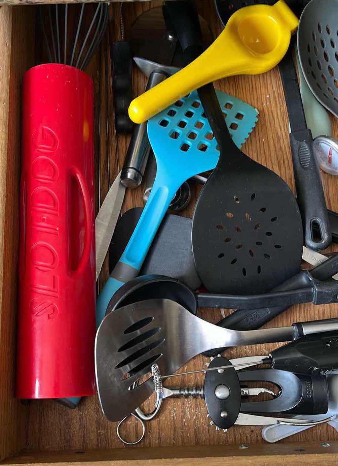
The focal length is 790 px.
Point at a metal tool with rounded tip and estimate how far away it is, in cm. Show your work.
Pixel: (157, 69)
Edges: (130, 187), (164, 8)
Span in the image = √((164 − 130)² + (187 − 8)²) = 182 px
Physical span ≈ 17.8 cm
Distance = focal length × physical span ÷ span in the image = 790 × 17.8 ÷ 182 = 77.3 cm
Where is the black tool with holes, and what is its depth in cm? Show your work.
Pixel: (243, 221)
Edges: (214, 93), (257, 292)
Span in the image = √((257 − 214)² + (292 − 93)²) = 204 px
Physical span ≈ 18.0 cm
Distance = focal length × physical span ÷ span in the image = 790 × 18.0 ÷ 204 = 69.7 cm
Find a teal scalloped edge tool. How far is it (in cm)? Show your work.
Pixel: (174, 169)
Edges: (69, 400), (220, 92)
Span in the image = √((220 − 69)² + (400 − 92)²) = 343 px
Physical span ≈ 31.4 cm
Distance = focal length × physical span ÷ span in the image = 790 × 31.4 ÷ 343 = 72.3 cm
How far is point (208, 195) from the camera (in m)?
0.70
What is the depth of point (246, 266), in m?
0.69
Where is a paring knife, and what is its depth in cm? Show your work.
Pixel: (108, 221)
Edges: (96, 278), (120, 171)
Span in the image = √((120 − 96)² + (278 − 171)²) = 110 px
Physical span ≈ 10.0 cm
Distance = focal length × physical span ÷ span in the image = 790 × 10.0 ÷ 110 = 71.8 cm
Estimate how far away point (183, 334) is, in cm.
66.9
